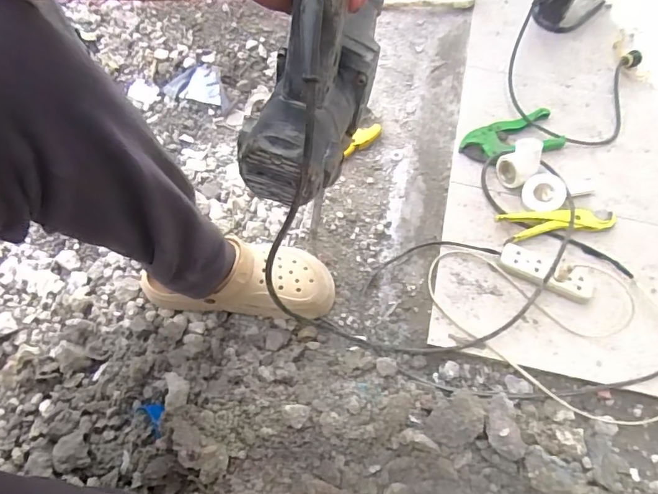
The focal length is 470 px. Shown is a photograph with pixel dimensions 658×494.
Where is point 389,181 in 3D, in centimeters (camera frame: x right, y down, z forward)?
(11.2, -12.1, 87.1)

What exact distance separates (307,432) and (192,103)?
644mm

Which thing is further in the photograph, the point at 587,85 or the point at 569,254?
the point at 587,85

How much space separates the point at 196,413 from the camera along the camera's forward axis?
62.4cm

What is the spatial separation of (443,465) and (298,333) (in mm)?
274

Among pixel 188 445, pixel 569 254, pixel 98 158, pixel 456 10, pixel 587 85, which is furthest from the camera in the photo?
pixel 456 10

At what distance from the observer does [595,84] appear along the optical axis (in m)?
0.940

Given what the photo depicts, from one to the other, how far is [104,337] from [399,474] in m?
0.465

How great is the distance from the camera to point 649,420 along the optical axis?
2.165 feet

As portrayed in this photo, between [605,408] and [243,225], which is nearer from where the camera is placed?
[605,408]

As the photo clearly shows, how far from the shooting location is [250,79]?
95.3cm

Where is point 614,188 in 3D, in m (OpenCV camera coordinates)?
(0.508, -0.103, 0.822)

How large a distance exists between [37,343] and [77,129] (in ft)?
1.563

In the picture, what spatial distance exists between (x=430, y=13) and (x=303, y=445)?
3.057ft

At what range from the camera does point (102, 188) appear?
1.296 feet

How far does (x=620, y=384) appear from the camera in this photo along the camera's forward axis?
668 mm

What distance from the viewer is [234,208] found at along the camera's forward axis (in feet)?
2.757

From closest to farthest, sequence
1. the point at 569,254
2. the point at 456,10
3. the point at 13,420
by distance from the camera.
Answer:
the point at 13,420, the point at 569,254, the point at 456,10

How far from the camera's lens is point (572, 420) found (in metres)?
0.653

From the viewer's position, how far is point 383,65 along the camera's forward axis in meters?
1.005

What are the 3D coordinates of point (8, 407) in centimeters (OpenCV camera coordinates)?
(-43.9, 22.0, 66.5)

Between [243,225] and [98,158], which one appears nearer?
[98,158]

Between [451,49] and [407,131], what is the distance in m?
0.236
